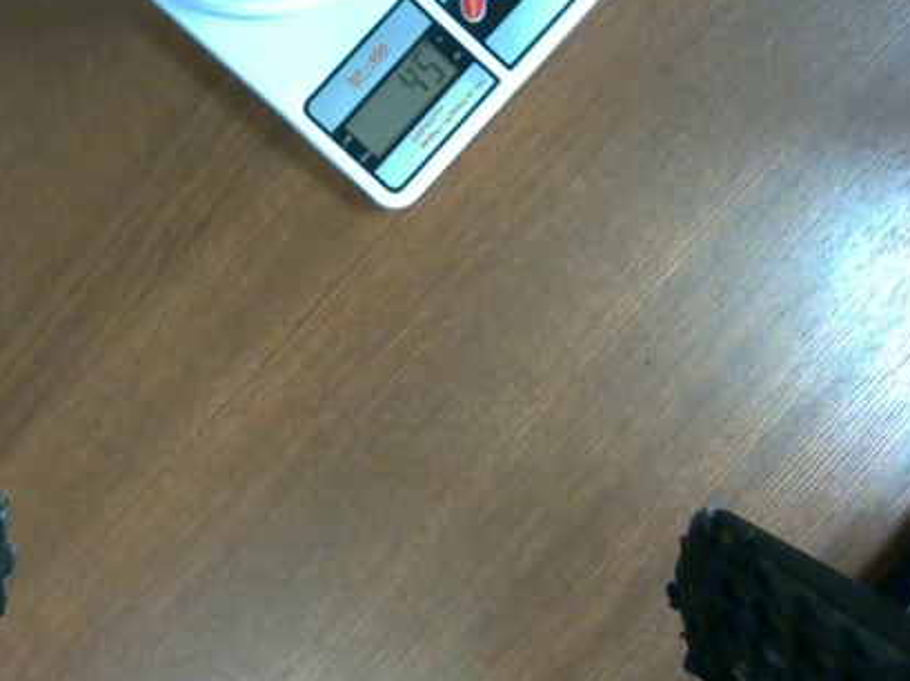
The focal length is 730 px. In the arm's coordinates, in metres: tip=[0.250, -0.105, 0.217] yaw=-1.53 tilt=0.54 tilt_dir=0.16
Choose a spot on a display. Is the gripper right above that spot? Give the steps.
Display: pixel (421, 81)
Where the gripper would land: (388, 404)
Gap right in the picture: about 0.014 m
Gap up in the picture: about 0.139 m
Picture right, in the arm's axes = (cos(yaw), sin(yaw)) = (cos(-1.53), sin(-1.53)) = (0.041, -0.999)
Picture up, in the arm's axes = (-sin(yaw), cos(yaw)) = (0.999, 0.041)
Move = gap right * picture right + gap up * picture up = 0.014 * (0.041, -0.999) + 0.139 * (0.999, 0.041) = (0.139, -0.008) m
New position = tip + move = (0.250, -0.105) + (0.139, -0.008) = (0.389, -0.113) m
Length of the move = sqrt(0.139^2 + (-0.008)^2) = 0.139 m
Lined up (within 0.02 m)? 0.139 >= 0.02, so no
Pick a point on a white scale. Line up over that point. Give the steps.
White scale: pixel (386, 43)
Where the gripper would land: (388, 404)
Gap right in the picture: about -0.002 m
Gap up in the picture: about 0.154 m
Picture right, in the arm's axes = (cos(yaw), sin(yaw)) = (cos(-1.53), sin(-1.53)) = (0.041, -0.999)
Picture up, in the arm's axes = (-sin(yaw), cos(yaw)) = (0.999, 0.041)
Move = gap right * picture right + gap up * picture up = -0.002 * (0.041, -0.999) + 0.154 * (0.999, 0.041) = (0.154, 0.008) m
New position = tip + move = (0.250, -0.105) + (0.154, 0.008) = (0.404, -0.097) m
Length of the move = sqrt(0.154^2 + 0.008^2) = 0.154 m
Already lined up (within 0.02 m)? 0.154 >= 0.02, so no
